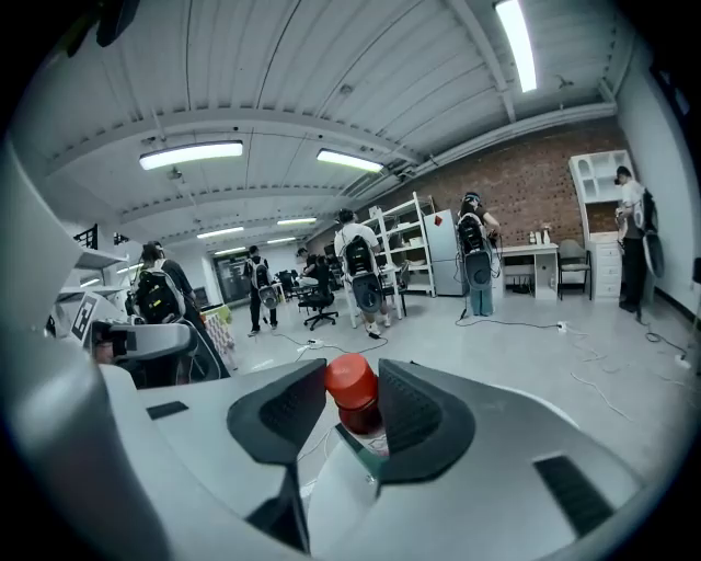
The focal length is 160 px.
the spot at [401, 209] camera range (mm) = 3384
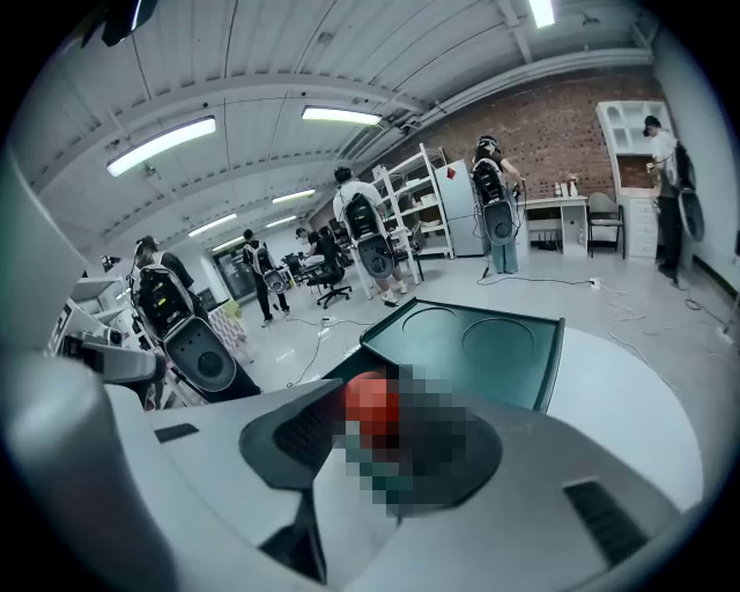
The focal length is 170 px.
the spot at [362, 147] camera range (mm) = 3142
